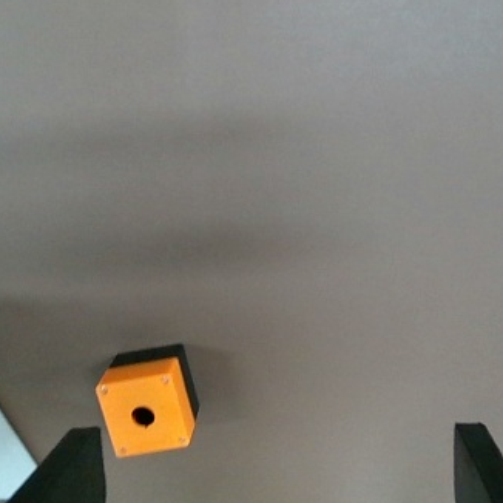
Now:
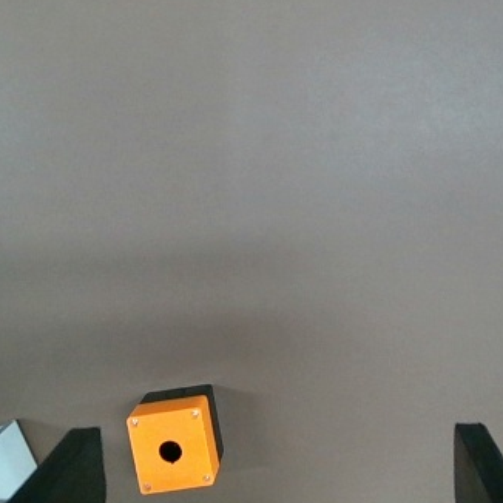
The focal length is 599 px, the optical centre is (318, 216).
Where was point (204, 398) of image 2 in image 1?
[175, 361]
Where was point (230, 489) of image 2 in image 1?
[207, 443]
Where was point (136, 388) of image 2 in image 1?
[104, 349]
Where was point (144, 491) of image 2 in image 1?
[119, 454]
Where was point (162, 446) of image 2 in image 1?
[135, 411]
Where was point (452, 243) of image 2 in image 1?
[431, 195]
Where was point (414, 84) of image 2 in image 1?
[389, 21]
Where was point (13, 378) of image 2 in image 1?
out of view
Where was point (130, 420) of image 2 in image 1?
[100, 387]
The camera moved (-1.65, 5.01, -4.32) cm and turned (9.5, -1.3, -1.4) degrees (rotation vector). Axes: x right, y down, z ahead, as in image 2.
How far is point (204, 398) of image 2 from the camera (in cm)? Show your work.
Same point in image 1: (175, 361)
Lens distortion: small
With the camera's turn undone = (175, 361) rotated by (-9.5, 1.3, 1.4) degrees = (177, 467)
Shift in y = 467 - 398 = 69 px
Pixels from centre = 467 - 216 = 251 px
Depth = (focal length × move down - pixels from centre × move ahead) / shift = (599 × 5.01 - 251 × (-4.32)) / 69 = (3000.99 - (-1084.32)) / 69 = 4085.31 / 69 = 59.2 cm
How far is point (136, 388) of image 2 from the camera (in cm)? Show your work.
Same point in image 1: (104, 349)
Lens distortion: small
With the camera's turn undone = (104, 349) rotated by (-9.5, 1.3, 1.4) degrees = (104, 451)
Shift in y = 451 - 388 = 63 px
Pixels from centre = 451 - 216 = 235 px
Depth = (focal length × move down - pixels from centre × move ahead) / shift = (599 × 5.01 - 235 × (-4.32)) / 63 = (3000.99 - (-1015.2)) / 63 = 4016.19 / 63 = 63.7 cm
